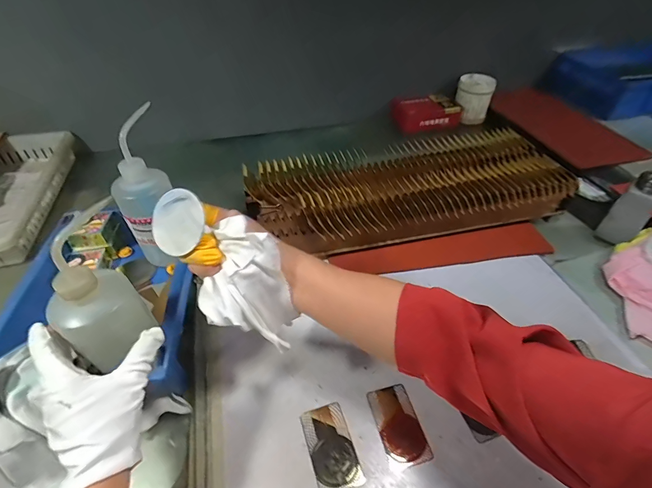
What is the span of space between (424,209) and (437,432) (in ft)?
1.026

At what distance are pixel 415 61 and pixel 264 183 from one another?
47.1 centimetres

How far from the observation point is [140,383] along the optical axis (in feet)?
0.994

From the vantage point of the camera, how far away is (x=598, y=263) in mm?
573

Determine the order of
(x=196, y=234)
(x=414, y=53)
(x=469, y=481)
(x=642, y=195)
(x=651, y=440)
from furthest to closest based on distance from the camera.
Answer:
(x=414, y=53) → (x=642, y=195) → (x=469, y=481) → (x=196, y=234) → (x=651, y=440)

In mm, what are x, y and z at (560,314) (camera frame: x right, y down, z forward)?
(348, 105, 514)

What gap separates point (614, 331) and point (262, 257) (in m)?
0.500

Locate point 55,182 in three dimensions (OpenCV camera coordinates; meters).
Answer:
(-0.569, -0.130, 0.729)

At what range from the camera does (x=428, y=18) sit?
688 millimetres

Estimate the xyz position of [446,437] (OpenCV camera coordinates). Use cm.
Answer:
(13.6, 22.0, 39.2)

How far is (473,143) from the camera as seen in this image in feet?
2.256

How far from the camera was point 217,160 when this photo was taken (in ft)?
2.629

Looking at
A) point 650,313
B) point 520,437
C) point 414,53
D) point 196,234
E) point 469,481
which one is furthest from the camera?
point 414,53

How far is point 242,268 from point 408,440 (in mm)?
272

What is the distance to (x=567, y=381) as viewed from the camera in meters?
0.232

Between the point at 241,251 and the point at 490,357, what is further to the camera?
the point at 241,251

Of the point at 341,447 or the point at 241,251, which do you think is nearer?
the point at 241,251

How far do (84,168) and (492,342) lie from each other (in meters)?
0.948

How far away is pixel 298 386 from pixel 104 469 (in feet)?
0.702

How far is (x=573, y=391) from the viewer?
0.226 metres

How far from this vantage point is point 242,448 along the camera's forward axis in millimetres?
385

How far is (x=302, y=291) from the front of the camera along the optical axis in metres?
0.340

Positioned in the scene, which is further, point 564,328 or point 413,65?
point 413,65
